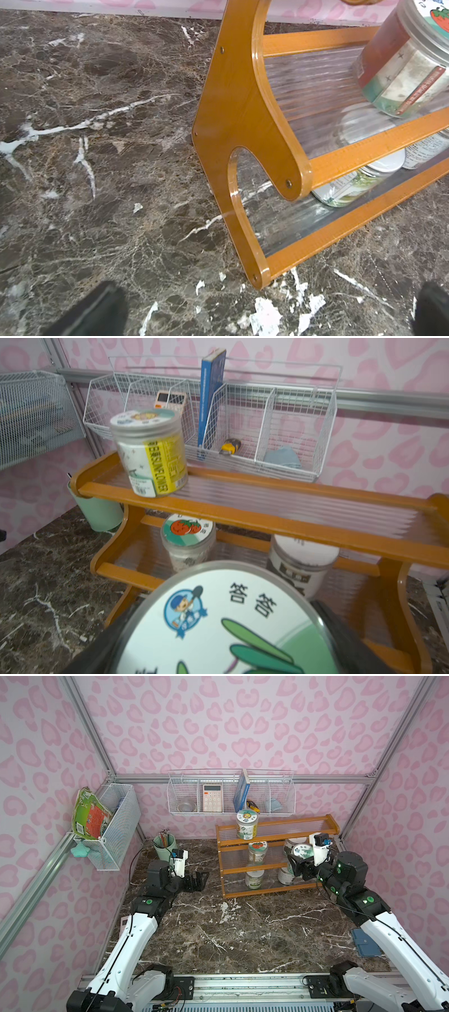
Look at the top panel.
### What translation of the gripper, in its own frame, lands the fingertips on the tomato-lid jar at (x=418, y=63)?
Approximately 5.1 inches to the right, 0.7 inches up and 7.5 inches forward.

